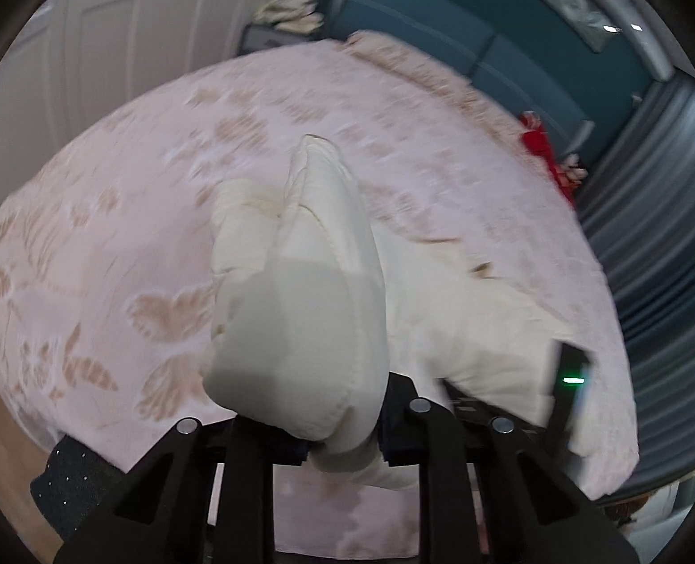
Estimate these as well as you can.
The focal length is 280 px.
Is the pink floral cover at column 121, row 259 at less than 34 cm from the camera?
Yes.
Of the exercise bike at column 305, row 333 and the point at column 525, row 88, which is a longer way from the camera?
I don't see the exercise bike anywhere in the frame.
